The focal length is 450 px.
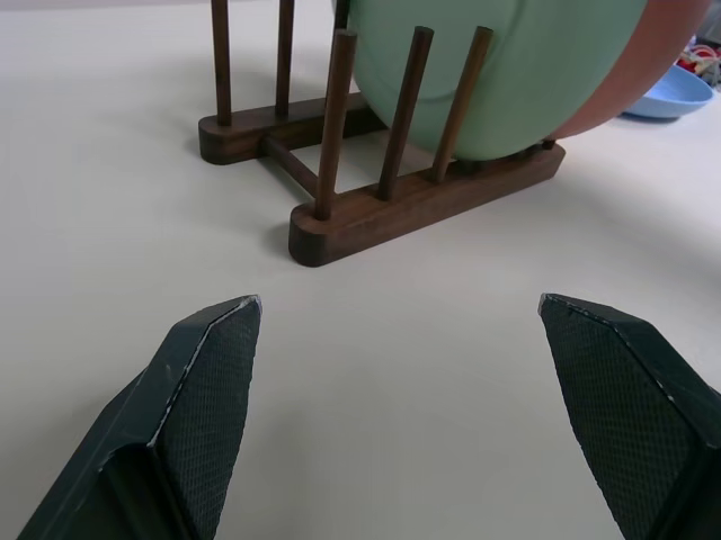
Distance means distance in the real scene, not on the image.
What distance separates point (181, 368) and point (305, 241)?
13.1 centimetres

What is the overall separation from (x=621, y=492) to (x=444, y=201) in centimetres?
18.3

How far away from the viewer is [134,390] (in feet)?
0.207

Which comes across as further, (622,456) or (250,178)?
(250,178)

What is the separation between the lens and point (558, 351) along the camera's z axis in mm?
96

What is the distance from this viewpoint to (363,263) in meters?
0.209

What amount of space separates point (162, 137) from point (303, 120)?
0.083m

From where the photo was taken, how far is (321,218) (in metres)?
0.196

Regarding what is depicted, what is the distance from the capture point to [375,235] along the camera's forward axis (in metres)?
0.216

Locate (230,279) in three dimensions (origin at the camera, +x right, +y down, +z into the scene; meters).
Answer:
(-0.055, 0.004, 0.187)

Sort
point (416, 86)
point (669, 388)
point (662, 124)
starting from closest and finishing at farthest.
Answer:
point (669, 388) → point (416, 86) → point (662, 124)

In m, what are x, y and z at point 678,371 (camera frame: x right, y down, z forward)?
(0.047, 0.015, 0.065)

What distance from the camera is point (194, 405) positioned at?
0.215 feet

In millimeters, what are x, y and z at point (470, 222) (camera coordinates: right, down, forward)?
(61, -28, 252)

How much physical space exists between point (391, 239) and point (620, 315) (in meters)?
0.153

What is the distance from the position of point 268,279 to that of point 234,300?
0.318ft

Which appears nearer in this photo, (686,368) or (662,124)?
(686,368)

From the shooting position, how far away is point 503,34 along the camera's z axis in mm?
188

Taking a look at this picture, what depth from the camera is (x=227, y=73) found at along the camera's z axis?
0.743ft

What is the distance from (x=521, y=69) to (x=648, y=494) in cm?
18.0

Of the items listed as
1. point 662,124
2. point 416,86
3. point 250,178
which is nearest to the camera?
point 416,86

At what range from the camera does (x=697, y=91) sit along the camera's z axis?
19.00 inches

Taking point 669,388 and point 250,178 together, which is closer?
point 669,388
